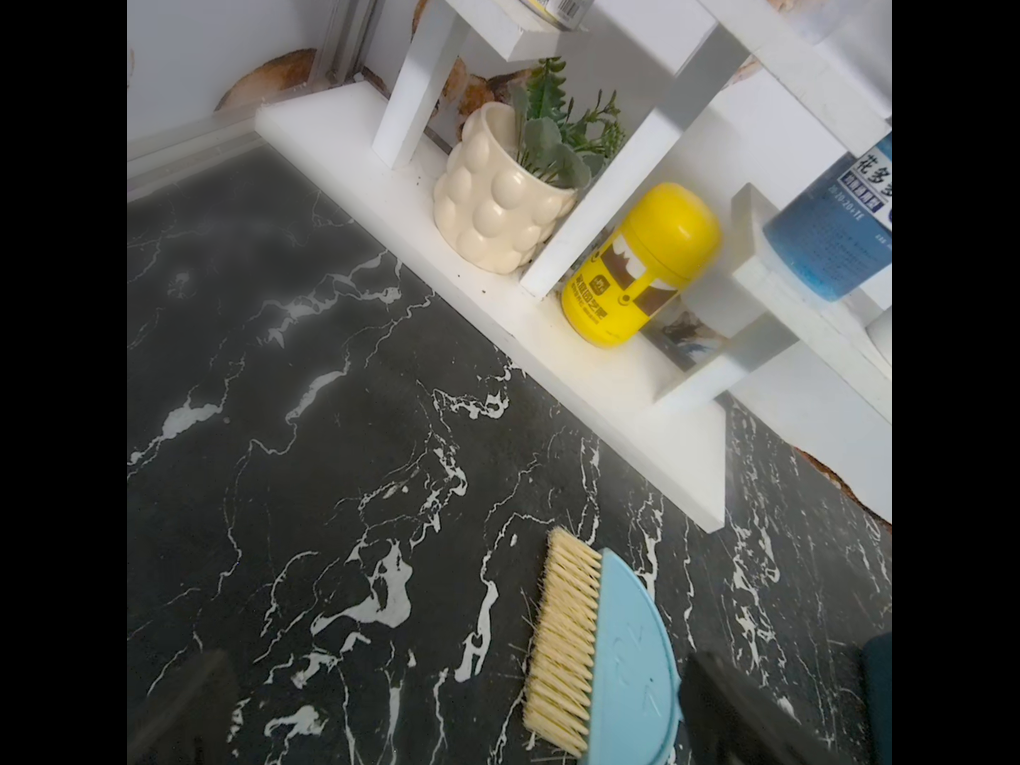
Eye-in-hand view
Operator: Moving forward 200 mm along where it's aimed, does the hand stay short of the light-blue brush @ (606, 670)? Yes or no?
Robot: No.
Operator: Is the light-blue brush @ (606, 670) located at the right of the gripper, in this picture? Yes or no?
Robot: Yes.
